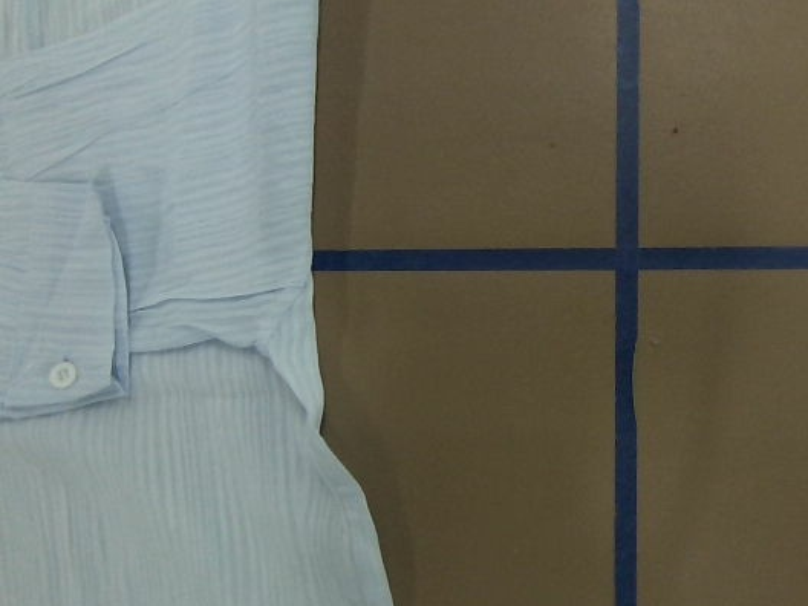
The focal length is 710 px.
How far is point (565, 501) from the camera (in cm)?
31.2
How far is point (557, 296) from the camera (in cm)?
31.5
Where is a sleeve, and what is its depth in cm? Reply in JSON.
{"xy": [63, 277], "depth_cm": 33.5}
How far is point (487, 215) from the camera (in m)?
0.320
